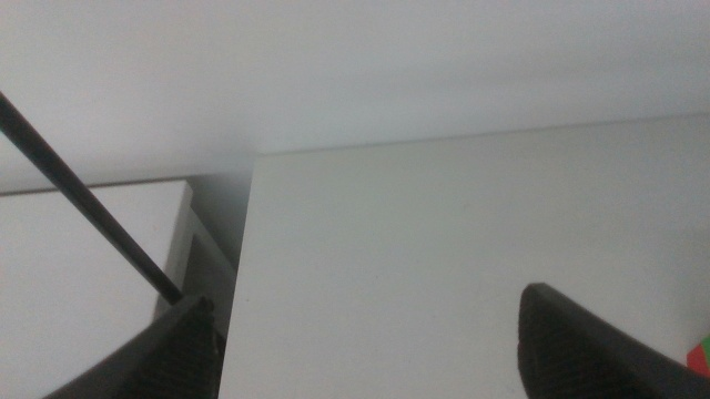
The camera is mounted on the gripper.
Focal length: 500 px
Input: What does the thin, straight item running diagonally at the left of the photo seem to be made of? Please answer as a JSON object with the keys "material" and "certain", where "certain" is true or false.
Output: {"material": "metal or rigid plastic", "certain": false}
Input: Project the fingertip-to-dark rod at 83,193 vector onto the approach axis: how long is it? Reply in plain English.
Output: 11.4 inches ahead.
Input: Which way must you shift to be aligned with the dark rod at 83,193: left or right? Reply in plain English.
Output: Hmm, left.
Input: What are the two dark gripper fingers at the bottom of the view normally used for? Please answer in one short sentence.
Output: They are normally used for grasping and holding objects.
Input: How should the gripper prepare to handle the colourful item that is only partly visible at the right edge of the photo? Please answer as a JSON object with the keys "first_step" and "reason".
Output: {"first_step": "Move the camera to the right until the whole item is in view before attempting a grasp.", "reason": "Most of the item is out of frame, so its full shape cannot be judged."}
